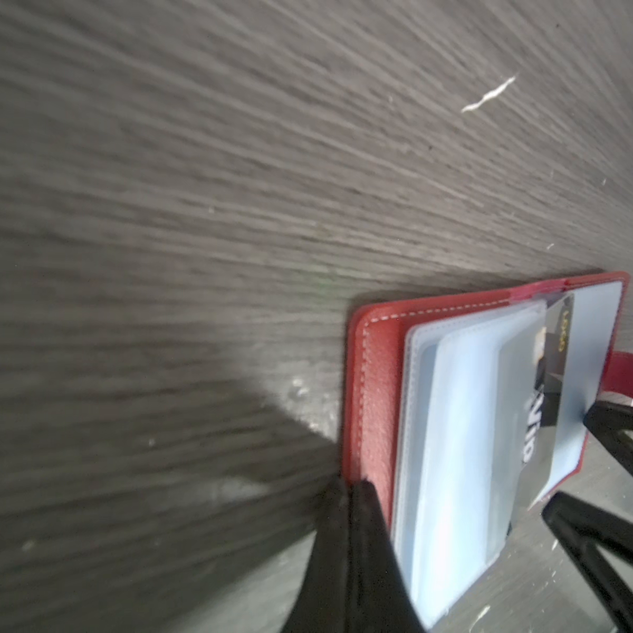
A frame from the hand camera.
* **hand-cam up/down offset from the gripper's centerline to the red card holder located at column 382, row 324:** up 4.8 centimeters
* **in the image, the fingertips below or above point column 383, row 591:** above
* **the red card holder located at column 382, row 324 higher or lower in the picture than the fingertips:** higher
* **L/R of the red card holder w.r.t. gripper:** right
